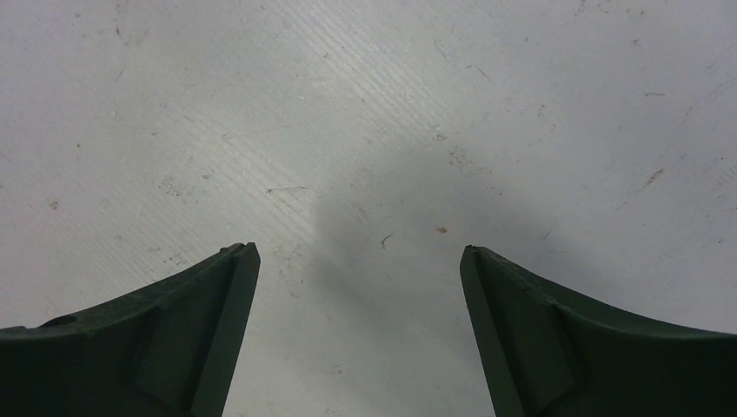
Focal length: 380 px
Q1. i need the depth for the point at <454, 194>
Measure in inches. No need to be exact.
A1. 7 in

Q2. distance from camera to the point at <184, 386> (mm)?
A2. 91 mm

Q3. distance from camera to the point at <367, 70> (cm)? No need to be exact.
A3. 18 cm

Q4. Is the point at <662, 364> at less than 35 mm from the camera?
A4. No

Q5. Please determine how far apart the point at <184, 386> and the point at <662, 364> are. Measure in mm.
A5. 96 mm

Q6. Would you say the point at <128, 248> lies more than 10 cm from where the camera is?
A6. Yes

